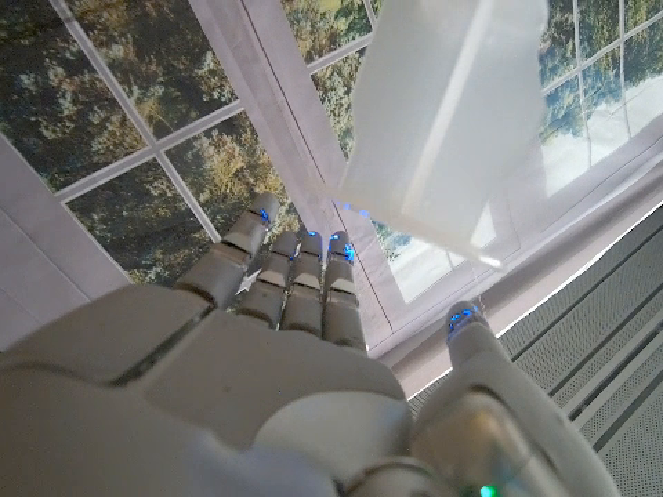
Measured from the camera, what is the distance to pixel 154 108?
381mm

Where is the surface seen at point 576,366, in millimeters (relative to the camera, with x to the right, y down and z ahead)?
(1018, 453, 1195)

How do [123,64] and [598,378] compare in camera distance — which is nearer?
[123,64]

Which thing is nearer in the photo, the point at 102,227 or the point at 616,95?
the point at 102,227

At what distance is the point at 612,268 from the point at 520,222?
139.5cm

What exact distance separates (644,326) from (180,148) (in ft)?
5.840

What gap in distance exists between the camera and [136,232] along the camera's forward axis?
40.5cm

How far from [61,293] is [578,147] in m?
0.908

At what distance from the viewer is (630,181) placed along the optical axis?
712 mm

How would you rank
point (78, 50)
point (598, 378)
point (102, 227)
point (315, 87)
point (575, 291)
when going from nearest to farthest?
point (78, 50), point (102, 227), point (315, 87), point (598, 378), point (575, 291)

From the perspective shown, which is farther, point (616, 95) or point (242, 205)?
point (616, 95)

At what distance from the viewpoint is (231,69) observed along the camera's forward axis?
15.59 inches

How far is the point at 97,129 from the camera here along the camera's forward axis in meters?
0.368

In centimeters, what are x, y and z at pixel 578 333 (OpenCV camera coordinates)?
(111.6, 35.5, 130.8)

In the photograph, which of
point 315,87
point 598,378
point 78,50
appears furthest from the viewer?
point 598,378

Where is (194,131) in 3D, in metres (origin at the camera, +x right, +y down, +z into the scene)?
(-0.167, -0.132, 0.399)

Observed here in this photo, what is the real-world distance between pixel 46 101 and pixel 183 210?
157mm

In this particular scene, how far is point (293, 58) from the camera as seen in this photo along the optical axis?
41.5 cm

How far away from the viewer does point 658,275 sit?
1.368 metres

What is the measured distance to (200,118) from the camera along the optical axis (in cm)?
39.8

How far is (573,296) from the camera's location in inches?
57.62

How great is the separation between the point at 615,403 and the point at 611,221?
76.8cm

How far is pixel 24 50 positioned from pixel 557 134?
798 mm
